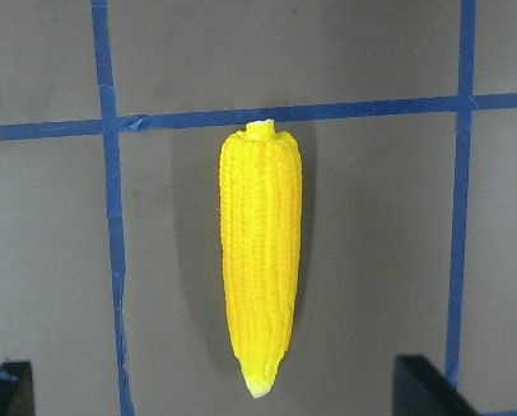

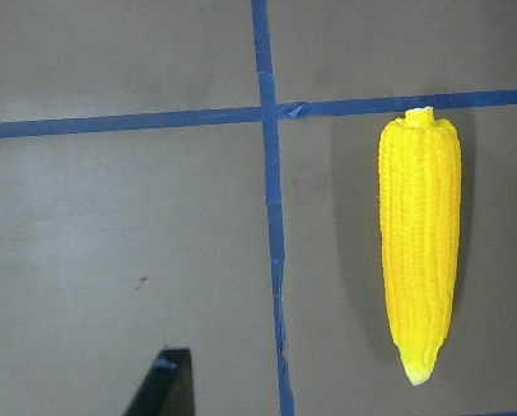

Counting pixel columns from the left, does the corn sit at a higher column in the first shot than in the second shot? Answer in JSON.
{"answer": "no"}
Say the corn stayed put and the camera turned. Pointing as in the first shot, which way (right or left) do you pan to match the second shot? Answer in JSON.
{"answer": "left"}
